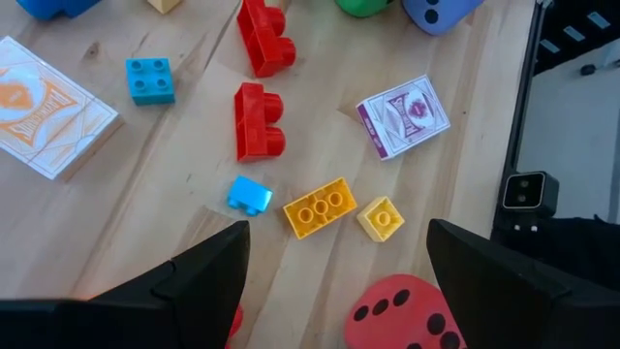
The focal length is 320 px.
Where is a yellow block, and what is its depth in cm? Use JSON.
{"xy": [380, 218], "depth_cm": 31.0}
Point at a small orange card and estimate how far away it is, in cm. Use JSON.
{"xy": [54, 117], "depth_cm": 22.7}
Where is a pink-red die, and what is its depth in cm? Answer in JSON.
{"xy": [399, 319], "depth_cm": 24.1}
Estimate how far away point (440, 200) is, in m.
0.354
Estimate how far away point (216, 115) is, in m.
0.286
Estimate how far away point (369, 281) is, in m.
0.311
